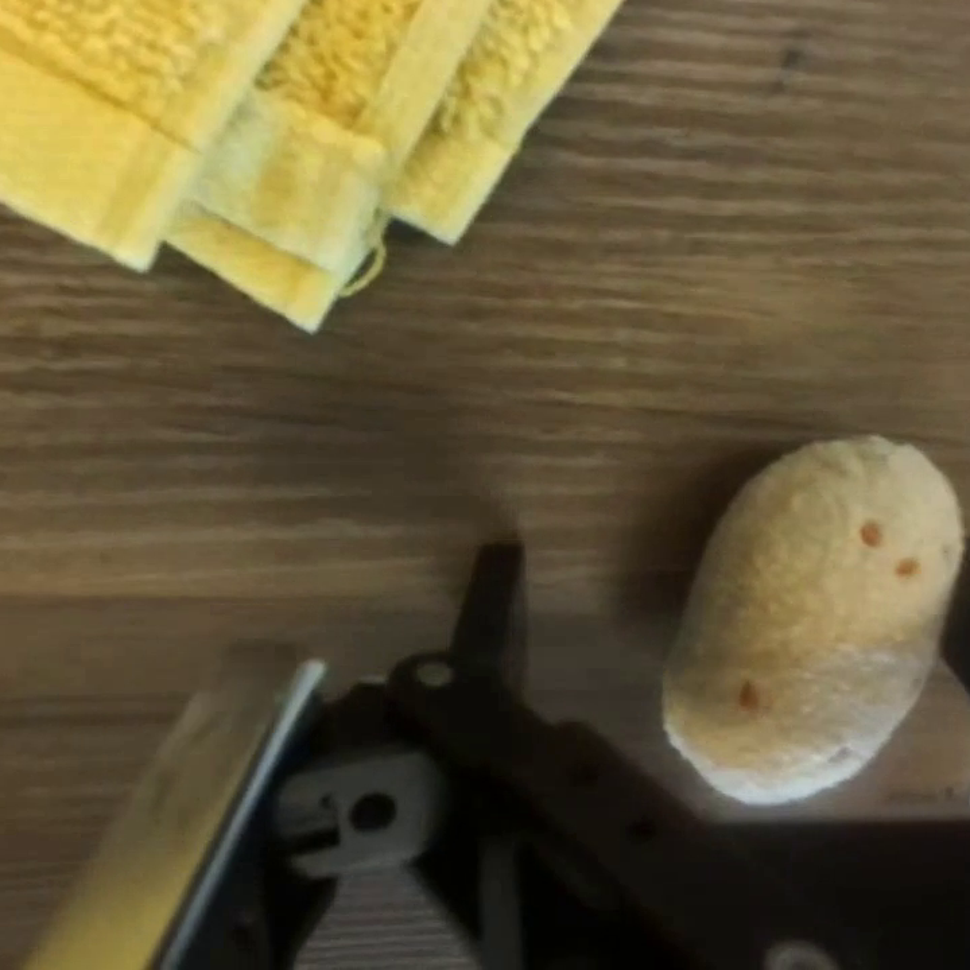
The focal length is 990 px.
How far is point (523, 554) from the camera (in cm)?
16.4
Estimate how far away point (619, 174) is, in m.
0.143
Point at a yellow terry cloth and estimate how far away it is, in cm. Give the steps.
Position in the image: (519, 76)
Endpoints: (458, 75), (532, 125)
Size in pixels = sqrt((532 - 458)^2 + (125 - 75)^2) = 89 px
Physical size: about 1.2 cm
Distance from the camera = focal length * physical size / size in pixels = 990 * 1.2 / 89 = 13.3 cm
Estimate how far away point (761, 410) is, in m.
0.163
